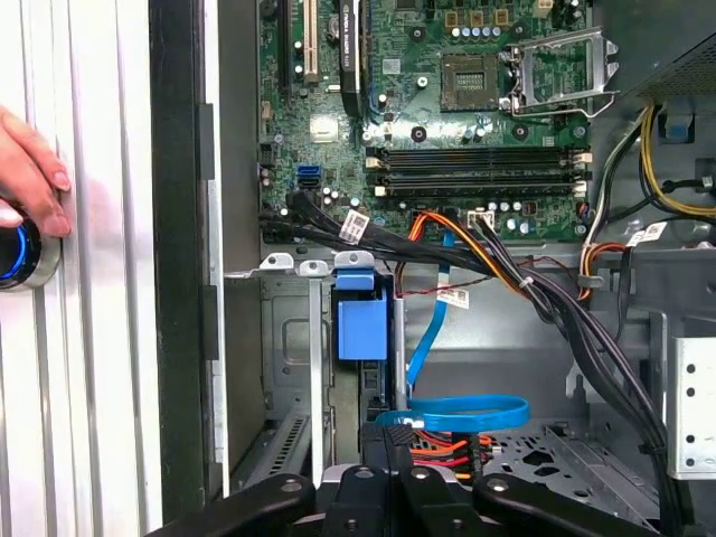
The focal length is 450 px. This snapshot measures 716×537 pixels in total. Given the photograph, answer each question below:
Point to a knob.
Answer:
(13, 255)

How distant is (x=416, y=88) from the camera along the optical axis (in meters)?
0.331

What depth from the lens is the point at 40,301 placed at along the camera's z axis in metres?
0.367

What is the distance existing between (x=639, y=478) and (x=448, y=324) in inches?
6.13

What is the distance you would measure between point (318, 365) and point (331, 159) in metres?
0.186

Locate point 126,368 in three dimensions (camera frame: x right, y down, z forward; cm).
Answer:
(-18.8, 7.9, 36.4)

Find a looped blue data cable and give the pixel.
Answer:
[459, 414]

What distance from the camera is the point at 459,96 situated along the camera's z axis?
1.079ft

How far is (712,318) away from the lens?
0.210 meters

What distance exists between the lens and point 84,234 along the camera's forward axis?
363 mm

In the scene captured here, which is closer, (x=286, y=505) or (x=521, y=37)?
(x=286, y=505)

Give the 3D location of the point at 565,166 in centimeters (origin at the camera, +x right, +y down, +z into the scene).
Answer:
(15.1, -7.7, 31.8)

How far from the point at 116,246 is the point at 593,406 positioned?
398 mm

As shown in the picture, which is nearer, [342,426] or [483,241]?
[342,426]

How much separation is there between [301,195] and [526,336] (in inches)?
8.13

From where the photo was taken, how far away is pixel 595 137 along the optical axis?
33.5 centimetres

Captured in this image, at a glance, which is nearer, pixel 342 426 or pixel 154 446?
pixel 342 426

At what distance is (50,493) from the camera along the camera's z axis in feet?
1.216

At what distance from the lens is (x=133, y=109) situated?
1.177 ft
